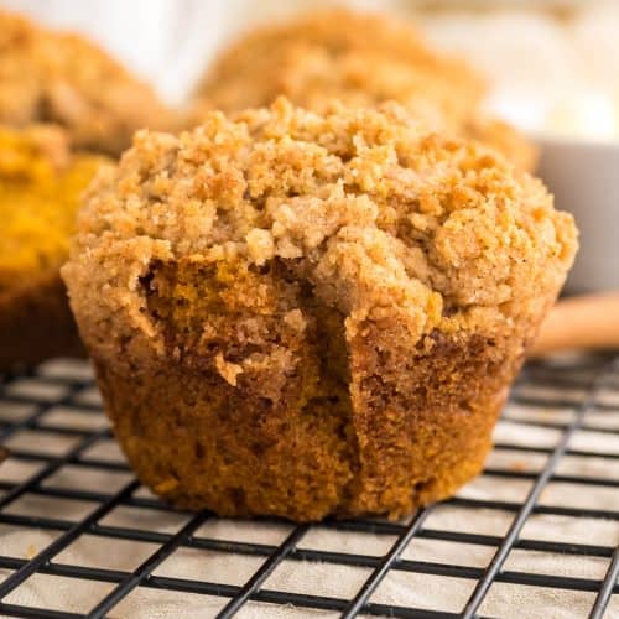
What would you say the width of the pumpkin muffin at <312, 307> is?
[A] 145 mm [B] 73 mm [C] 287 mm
[B] 73 mm
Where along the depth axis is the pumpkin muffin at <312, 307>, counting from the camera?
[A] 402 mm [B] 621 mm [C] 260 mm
[C] 260 mm
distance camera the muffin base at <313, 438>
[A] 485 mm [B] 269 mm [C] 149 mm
[B] 269 mm
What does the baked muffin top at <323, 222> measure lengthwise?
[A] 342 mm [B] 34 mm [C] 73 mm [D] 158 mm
[C] 73 mm
